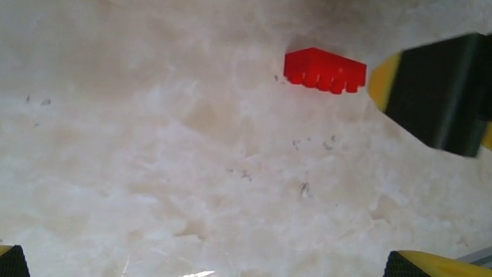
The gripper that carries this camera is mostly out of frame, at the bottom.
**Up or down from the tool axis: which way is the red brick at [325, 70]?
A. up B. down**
B. down

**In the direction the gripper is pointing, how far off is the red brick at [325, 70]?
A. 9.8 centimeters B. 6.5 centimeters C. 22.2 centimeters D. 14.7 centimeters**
C. 22.2 centimeters

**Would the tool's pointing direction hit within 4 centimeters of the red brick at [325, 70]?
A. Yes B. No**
B. No

